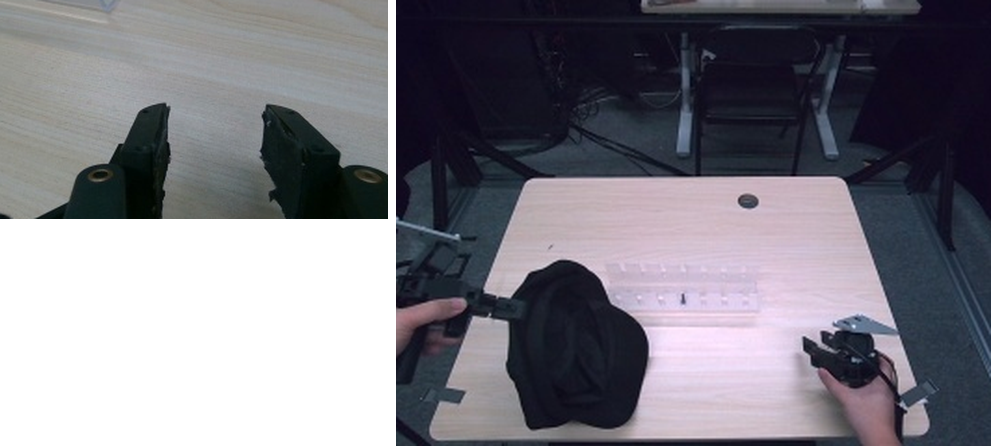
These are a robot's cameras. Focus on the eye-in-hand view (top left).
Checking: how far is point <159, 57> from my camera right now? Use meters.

That's 0.166 meters.

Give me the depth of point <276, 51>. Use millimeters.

Somewhere near 159 millimeters.

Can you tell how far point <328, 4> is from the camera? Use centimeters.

Estimated at 17.1 centimeters.

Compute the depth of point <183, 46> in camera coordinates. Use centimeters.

The depth is 16.7 centimeters.

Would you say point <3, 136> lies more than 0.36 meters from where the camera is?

nope

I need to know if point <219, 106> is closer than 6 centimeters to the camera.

nope

